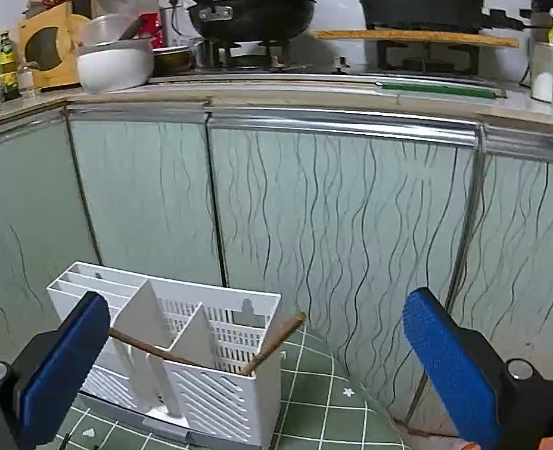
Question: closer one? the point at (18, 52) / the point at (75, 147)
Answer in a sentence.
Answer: That's the point at (75, 147).

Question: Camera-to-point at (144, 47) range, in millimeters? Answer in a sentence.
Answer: The point at (144, 47) sits about 712 mm away.

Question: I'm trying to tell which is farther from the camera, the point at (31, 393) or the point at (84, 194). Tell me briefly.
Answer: The point at (84, 194).

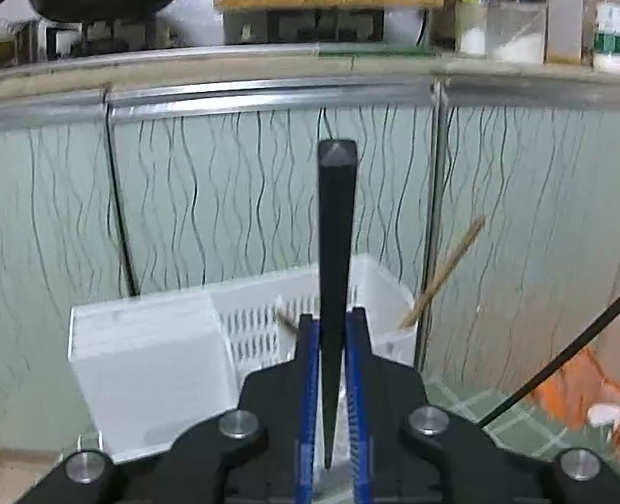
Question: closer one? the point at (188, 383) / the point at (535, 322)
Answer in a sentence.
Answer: That's the point at (188, 383).

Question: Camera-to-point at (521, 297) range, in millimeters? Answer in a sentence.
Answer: The point at (521, 297) sits about 794 mm away.

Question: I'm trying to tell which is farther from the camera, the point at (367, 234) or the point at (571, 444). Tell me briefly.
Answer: The point at (367, 234).

